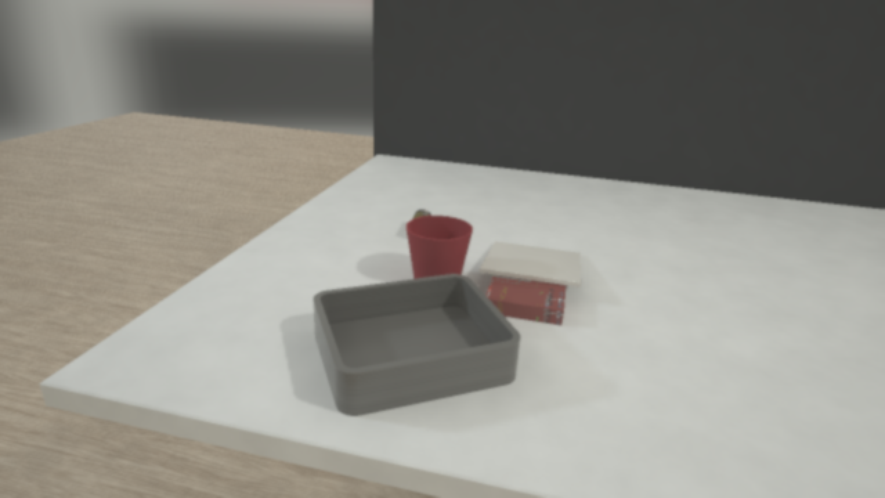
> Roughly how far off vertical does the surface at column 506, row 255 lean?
81°
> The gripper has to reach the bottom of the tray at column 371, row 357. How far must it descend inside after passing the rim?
41 millimeters
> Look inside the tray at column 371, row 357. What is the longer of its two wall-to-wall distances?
173 millimeters
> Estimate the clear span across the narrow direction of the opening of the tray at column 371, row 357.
146 millimeters
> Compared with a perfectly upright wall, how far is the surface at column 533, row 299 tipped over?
89°
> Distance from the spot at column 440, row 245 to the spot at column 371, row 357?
180 millimeters
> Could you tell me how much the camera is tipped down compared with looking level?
24°
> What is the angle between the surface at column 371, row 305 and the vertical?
0°
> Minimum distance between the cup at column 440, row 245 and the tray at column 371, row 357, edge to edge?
35 millimeters
